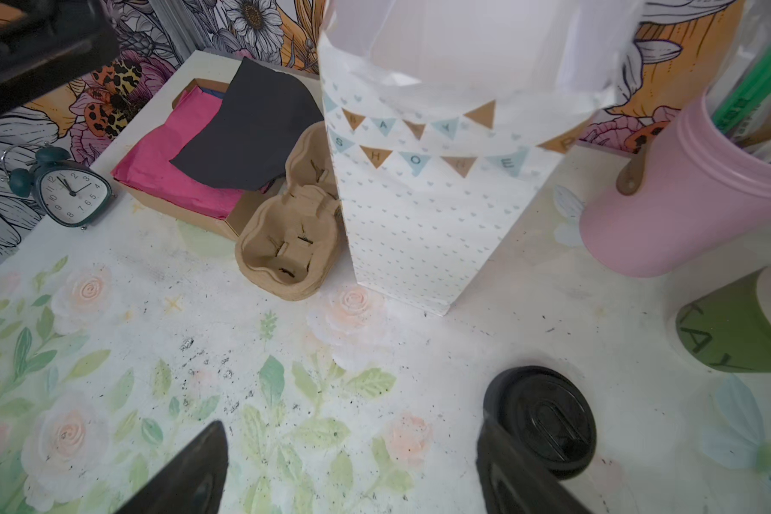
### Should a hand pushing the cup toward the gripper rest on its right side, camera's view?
yes

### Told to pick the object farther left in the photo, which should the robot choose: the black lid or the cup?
the black lid

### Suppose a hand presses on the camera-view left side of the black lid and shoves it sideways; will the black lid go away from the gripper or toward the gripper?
away from the gripper

